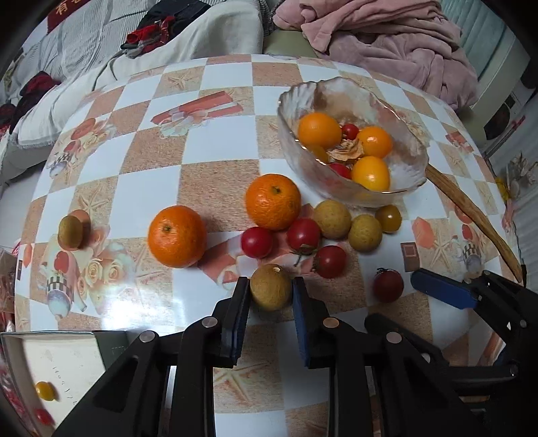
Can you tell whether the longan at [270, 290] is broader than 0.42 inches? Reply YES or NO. YES.
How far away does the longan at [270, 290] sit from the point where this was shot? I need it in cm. 10.7 centimeters.
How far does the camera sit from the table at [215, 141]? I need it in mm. 172 millimeters.
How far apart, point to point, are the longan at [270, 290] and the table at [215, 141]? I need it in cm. 14.0 centimeters.
